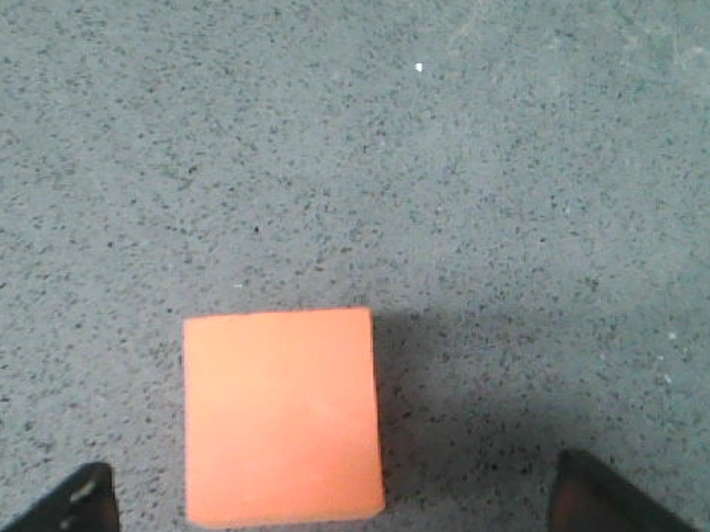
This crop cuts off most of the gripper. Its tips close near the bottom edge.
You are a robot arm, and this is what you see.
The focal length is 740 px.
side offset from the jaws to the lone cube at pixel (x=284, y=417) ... Left by 1.8 centimeters
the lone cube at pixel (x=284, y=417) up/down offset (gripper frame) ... Down by 3.9 centimeters
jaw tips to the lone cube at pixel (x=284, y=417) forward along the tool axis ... 10.1 centimeters
